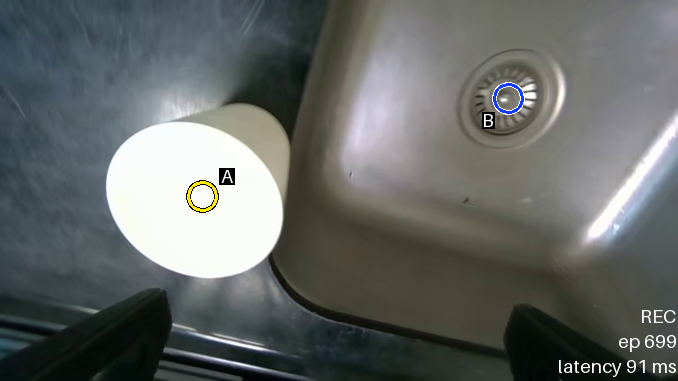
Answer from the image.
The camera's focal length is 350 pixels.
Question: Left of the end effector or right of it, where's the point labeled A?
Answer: Left.

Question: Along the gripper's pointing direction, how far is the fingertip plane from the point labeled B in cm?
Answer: 15.6 cm.

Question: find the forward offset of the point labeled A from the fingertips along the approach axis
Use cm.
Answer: 5.1 cm.

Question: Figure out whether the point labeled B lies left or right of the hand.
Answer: Right.

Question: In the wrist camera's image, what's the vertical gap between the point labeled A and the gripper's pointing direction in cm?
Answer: Up by 1.0 cm.

